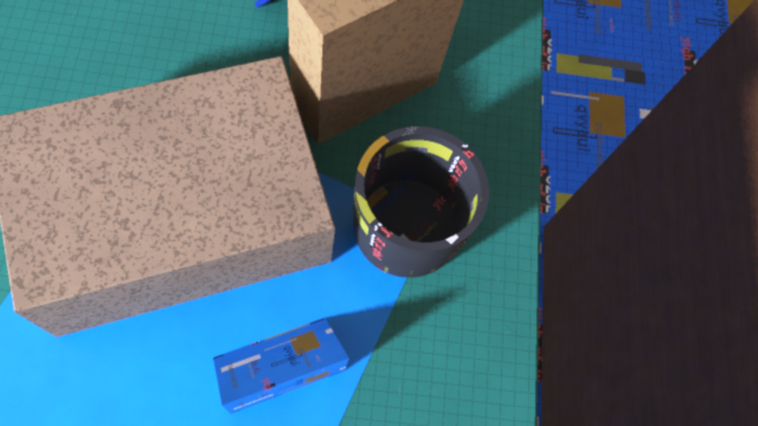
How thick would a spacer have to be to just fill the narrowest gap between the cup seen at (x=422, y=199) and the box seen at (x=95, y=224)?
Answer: approximately 1.7 cm
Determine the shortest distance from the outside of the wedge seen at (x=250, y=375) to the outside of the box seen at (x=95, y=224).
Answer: approximately 3.3 cm
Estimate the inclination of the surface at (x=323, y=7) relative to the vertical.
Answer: approximately 90 deg
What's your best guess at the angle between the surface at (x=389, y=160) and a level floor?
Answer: approximately 87 deg
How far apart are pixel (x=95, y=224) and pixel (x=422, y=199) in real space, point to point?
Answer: approximately 20.6 cm
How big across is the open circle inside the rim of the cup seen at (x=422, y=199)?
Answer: approximately 6.8 cm
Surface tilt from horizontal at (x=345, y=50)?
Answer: approximately 90 deg
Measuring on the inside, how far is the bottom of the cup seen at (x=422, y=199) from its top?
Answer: approximately 6.3 cm
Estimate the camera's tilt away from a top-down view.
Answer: approximately 22 deg
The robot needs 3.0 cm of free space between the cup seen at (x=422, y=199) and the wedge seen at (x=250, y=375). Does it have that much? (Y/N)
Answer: Y
